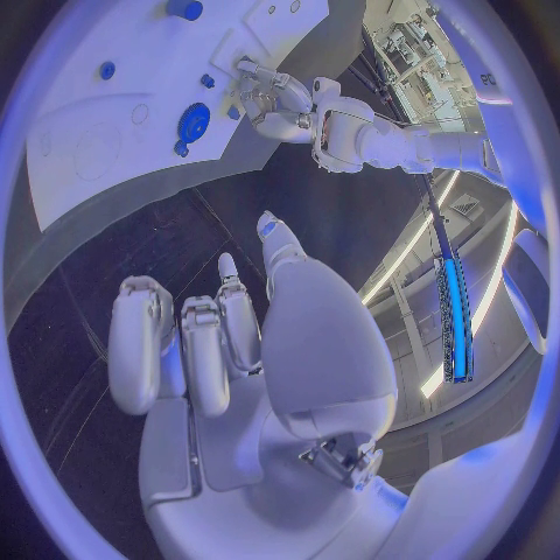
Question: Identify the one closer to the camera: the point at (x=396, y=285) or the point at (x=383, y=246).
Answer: point at (x=383, y=246)

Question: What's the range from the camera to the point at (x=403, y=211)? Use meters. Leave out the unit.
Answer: 1.073

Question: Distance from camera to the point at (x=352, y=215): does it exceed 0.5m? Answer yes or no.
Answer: Yes.

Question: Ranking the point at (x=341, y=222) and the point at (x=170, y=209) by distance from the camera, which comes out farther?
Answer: point at (x=341, y=222)

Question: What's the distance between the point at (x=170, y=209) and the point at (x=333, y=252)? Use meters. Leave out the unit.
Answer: 1.153

